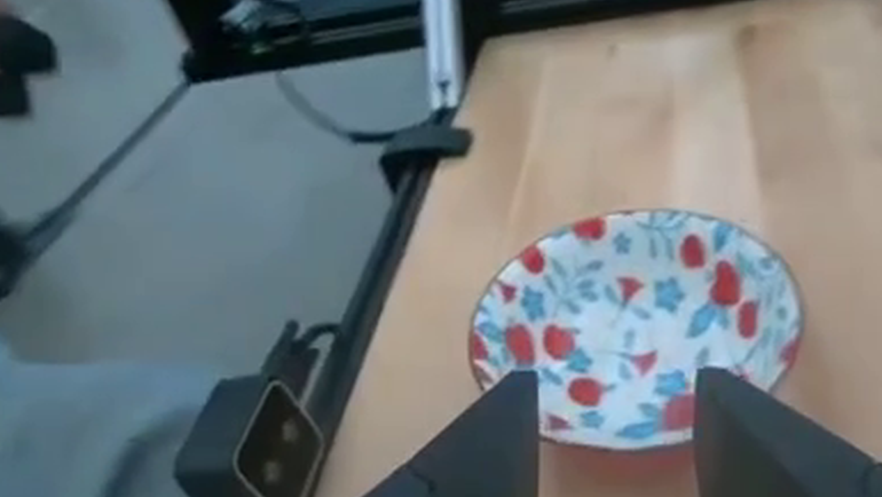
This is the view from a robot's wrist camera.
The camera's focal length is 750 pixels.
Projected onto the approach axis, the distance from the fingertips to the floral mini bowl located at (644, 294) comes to 8.0 inches.
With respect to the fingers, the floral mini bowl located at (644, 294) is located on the right.
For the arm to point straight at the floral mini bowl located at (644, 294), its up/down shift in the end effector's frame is 2.6 inches down.
